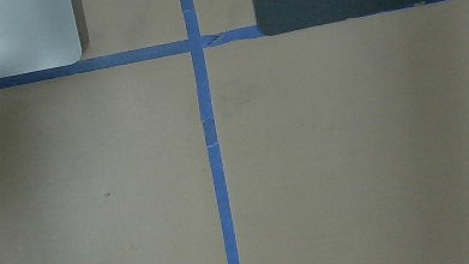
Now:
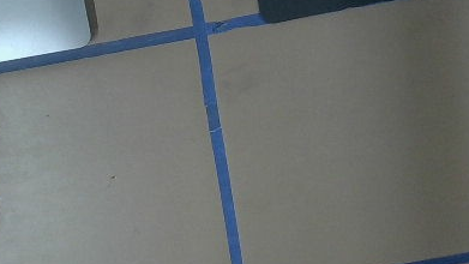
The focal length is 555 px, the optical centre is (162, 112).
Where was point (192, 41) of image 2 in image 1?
[187, 55]
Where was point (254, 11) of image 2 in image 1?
[251, 23]
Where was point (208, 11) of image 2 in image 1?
[203, 23]
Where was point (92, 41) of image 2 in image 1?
[84, 57]
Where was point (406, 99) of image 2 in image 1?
[408, 110]
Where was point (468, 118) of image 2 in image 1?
out of view
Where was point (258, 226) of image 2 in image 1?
[257, 241]
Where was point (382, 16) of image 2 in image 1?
[383, 26]
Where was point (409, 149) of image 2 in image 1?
[412, 161]
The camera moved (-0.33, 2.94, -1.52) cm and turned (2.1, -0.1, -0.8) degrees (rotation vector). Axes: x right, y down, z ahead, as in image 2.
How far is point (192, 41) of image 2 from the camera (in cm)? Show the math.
In image 1: (187, 55)
Lens distortion: small
With the camera's turn undone = (187, 55) rotated by (-2.1, 0.1, 0.8) degrees = (189, 76)
Disparity in y = 76 − 41 = 35 px
Pixels from centre = 76 − 112 = -36 px
Depth = (focal length × move down − pixels from centre × move ahead) ÷ disparity = (555 × 2.94 − (-36) × (-1.52)) ÷ 35 = (1631.7 − 54.72) ÷ 35 = 1576.98 ÷ 35 = 45.1 cm
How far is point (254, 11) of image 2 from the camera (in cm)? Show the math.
In image 1: (251, 23)
Lens distortion: small
With the camera's turn undone = (251, 23) rotated by (-2.1, 0.1, 0.8) degrees = (253, 45)
Disparity in y = 45 − 11 = 34 px
Pixels from centre = 45 − 112 = -67 px
Depth = (focal length × move down − pixels from centre × move ahead) ÷ disparity = (555 × 2.94 − (-67) × (-1.52)) ÷ 34 = (1631.7 − 101.84) ÷ 34 = 1529.86 ÷ 34 = 45.0 cm
